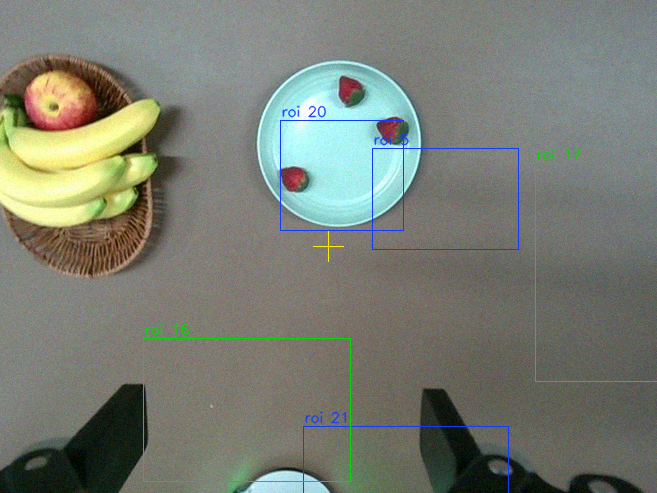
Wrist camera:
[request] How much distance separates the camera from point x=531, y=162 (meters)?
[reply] 0.590 m
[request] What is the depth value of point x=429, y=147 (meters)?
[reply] 0.589 m
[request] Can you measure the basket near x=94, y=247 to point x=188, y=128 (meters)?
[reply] 0.210 m
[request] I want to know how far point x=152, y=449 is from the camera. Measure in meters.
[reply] 0.724 m
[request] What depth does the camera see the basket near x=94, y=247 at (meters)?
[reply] 0.624 m
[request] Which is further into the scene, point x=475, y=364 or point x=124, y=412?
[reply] point x=475, y=364
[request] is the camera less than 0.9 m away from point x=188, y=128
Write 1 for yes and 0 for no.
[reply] 1
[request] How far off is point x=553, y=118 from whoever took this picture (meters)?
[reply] 0.576 m
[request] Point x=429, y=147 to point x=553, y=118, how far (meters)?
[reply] 0.153 m
